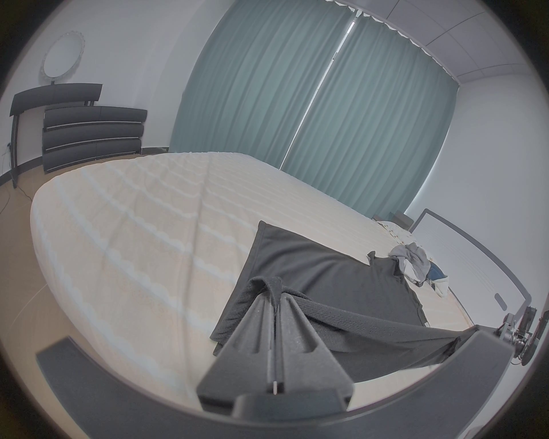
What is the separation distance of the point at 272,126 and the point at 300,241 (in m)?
1.58

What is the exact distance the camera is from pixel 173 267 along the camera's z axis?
0.17 meters

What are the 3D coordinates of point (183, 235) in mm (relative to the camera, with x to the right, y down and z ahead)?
(-150, 27, 223)

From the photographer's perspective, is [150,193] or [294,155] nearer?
[150,193]

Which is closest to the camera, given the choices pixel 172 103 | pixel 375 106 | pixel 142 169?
pixel 142 169

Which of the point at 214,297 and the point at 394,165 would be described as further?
the point at 394,165

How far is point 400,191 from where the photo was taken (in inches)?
59.09

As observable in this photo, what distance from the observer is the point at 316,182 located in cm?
165.7

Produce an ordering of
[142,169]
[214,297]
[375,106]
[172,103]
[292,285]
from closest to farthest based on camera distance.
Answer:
[214,297] → [292,285] → [142,169] → [375,106] → [172,103]

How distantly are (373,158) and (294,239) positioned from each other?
5.475 ft

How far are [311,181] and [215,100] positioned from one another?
60.74 inches

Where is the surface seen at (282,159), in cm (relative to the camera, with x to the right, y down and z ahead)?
(10.4, -68.7, 163.4)

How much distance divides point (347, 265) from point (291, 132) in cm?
155.7

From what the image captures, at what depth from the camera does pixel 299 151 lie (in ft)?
5.09

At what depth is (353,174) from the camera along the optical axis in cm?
153.1

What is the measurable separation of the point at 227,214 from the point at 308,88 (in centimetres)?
173.4

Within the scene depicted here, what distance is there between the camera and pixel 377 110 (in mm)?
1170

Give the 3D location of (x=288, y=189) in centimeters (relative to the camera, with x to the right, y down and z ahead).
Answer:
(8.1, -16.7, 80.7)

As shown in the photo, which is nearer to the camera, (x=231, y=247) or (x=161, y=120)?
(x=231, y=247)

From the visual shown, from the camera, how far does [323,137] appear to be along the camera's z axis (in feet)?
4.71

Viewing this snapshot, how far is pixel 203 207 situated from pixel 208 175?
0.744 feet

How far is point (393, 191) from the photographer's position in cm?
152.0

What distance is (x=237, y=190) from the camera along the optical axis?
1.592 feet
